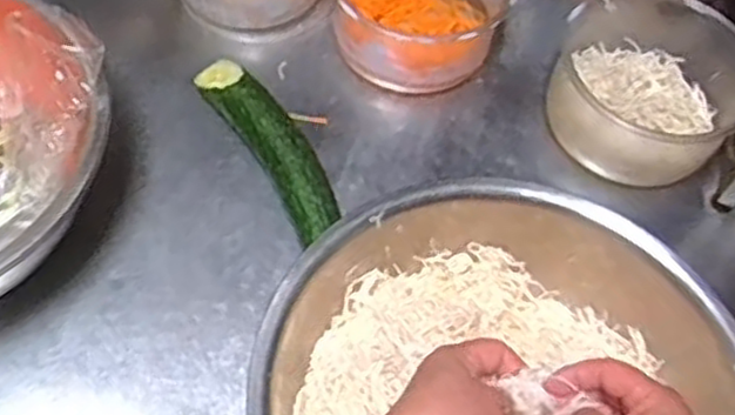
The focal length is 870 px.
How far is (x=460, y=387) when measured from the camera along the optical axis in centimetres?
52.4

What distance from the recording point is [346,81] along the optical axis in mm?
869

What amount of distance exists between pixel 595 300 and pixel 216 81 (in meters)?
0.389

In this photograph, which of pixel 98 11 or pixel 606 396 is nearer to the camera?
pixel 606 396

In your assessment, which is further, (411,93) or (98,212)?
(411,93)

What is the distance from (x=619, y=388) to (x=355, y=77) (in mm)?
437

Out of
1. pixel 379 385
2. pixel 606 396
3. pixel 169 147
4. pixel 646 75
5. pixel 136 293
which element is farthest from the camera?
pixel 646 75

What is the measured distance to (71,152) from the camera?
0.685 m

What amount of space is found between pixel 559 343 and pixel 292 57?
1.260 ft

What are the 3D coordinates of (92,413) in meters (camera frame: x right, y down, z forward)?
(-0.216, 0.161, 0.672)

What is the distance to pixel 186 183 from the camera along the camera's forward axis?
2.539 feet

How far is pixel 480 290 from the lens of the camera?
70.6cm

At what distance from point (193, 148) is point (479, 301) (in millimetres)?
296

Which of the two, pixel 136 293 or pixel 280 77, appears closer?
pixel 136 293

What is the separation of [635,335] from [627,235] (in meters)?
0.083

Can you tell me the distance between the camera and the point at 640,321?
2.219ft

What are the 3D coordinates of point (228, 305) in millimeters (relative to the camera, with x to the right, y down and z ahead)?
(-118, 82, 726)

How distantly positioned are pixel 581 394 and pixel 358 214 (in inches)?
8.02

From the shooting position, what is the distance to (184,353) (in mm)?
699

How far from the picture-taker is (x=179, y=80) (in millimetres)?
827

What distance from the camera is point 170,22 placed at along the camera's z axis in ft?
3.080

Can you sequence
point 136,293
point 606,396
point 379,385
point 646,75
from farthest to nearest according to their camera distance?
point 646,75, point 136,293, point 379,385, point 606,396

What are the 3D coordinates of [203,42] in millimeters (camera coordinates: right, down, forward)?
(-174, -174, 902)
